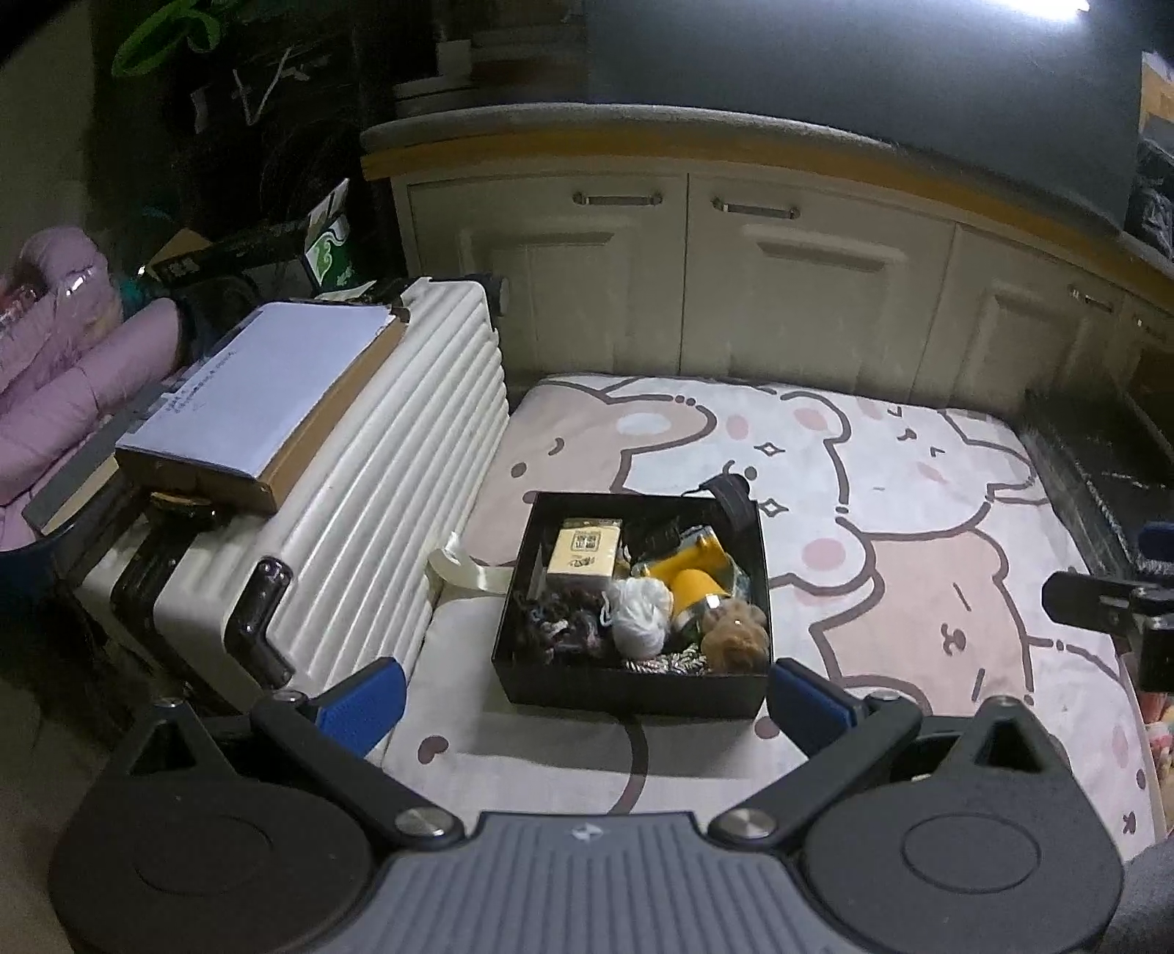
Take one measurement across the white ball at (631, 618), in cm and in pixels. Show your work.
Physical size ~ 5.0 cm
Endpoints: (602, 618), (671, 620)
Size in the image = sqrt((671 - 602)**2 + (620 - 618)**2) = 69 px
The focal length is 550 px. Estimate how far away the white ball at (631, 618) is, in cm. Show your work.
Distance = focal length * physical size / size in the image = 550 * 5.0 / 69 = 39.9 cm
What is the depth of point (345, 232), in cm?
56.8
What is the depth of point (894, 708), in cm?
8.3
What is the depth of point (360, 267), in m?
0.62
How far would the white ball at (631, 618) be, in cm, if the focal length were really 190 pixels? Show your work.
Distance = focal length * physical size / size in the image = 190 * 5.0 / 69 = 13.8 cm
